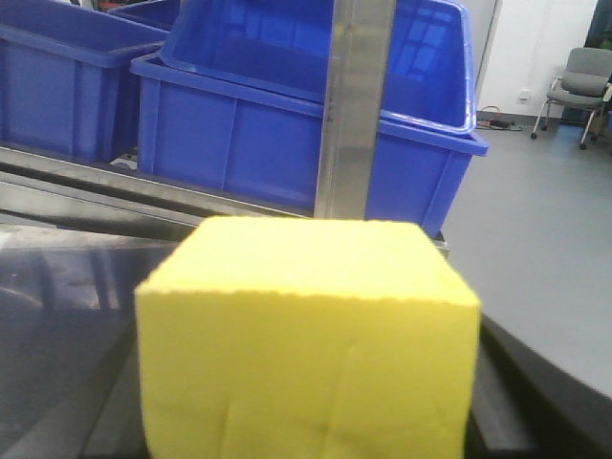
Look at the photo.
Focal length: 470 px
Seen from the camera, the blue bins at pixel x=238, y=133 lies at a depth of 634 millimetres.
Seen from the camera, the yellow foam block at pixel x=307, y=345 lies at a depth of 73 millimetres.
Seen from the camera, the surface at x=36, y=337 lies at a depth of 435 millimetres.
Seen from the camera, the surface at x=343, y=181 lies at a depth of 576 millimetres.
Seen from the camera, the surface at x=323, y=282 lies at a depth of 74 millimetres.
